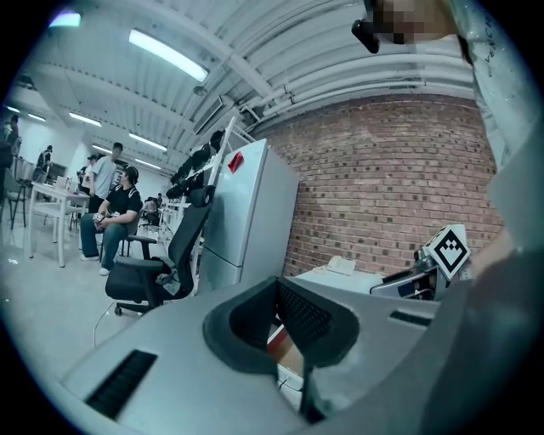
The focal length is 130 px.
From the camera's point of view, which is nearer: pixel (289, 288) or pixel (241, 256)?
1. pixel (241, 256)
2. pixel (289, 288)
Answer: 2.
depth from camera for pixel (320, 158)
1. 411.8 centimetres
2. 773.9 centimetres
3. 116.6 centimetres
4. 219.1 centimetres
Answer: 3.
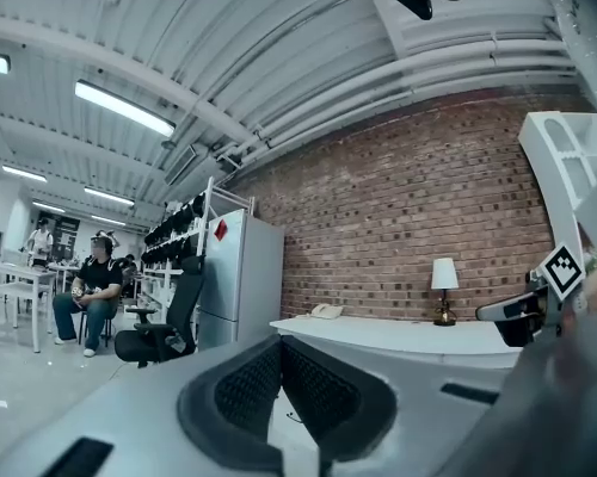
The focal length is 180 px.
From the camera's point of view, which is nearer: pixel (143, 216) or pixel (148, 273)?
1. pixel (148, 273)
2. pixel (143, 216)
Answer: 1.
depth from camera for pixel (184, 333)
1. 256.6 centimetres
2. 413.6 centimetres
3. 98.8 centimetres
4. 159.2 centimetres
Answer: 3.
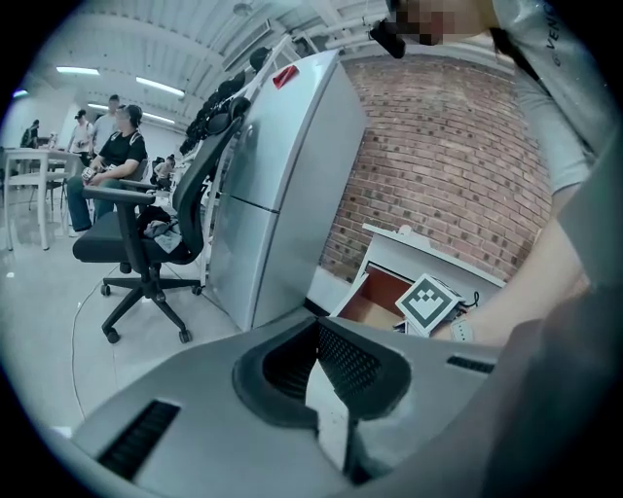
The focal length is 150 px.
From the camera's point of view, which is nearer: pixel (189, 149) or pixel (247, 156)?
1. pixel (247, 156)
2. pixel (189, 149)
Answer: 1.
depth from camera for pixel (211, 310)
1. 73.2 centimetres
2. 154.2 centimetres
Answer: 1.
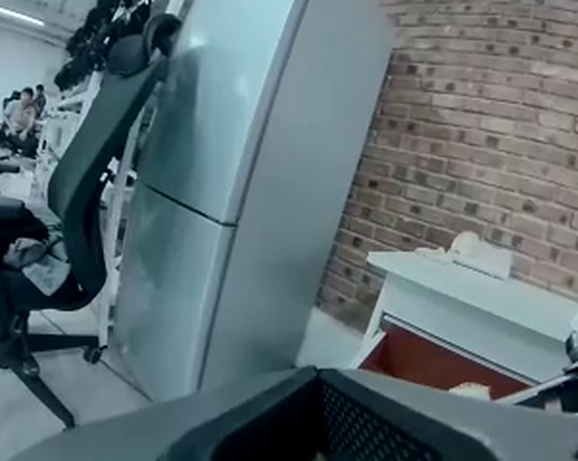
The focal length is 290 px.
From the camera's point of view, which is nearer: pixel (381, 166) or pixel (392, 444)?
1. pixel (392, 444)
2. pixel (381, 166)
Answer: 1.
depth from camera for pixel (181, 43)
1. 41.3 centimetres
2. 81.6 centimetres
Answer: 2.
